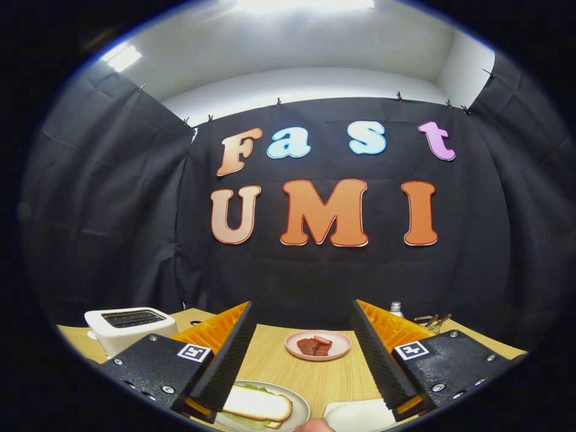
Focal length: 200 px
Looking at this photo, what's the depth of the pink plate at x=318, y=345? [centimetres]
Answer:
~45.3 centimetres
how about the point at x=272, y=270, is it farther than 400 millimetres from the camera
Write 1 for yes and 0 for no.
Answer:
1
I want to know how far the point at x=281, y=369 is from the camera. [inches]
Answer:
~13.7 inches
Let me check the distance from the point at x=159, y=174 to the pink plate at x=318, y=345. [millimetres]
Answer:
~1304 millimetres
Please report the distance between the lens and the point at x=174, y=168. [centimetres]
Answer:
~115.8 centimetres
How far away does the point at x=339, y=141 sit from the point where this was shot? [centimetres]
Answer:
~88.4 centimetres
